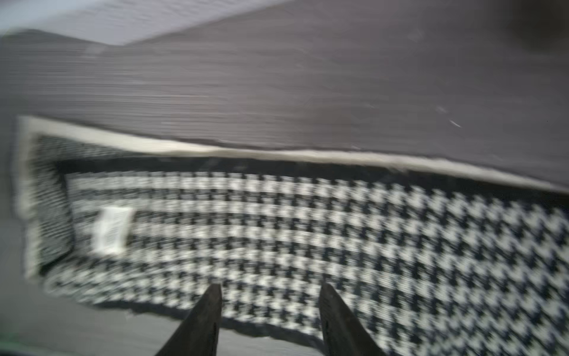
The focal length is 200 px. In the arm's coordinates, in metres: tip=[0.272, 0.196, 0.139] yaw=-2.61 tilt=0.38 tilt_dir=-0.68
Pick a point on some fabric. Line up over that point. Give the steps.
Fabric: at (441, 254)
Going straight down, the gripper lands at: (295, 215)
Offset right in the image ≈ 0.151 m
Offset up in the image ≈ -0.032 m
Image right, in the arm's axes = (cos(yaw), sin(yaw)) = (cos(-2.61), sin(-2.61)) = (-0.862, -0.507)
Image up, in the arm's axes = (-sin(yaw), cos(yaw)) = (0.507, -0.862)
Move = offset right × image right + offset up × image up = 0.151 × (-0.862, -0.507) + (-0.032) × (0.507, -0.862) = (-0.146, -0.049) m
Goal = tip + move = (0.272, 0.196) + (-0.146, -0.049) = (0.126, 0.147) m
Length of the move = √((-0.146)² + (-0.049)²) = 0.154 m
Already lined up (within 0.02 m)? 0.154 ≥ 0.02, so no
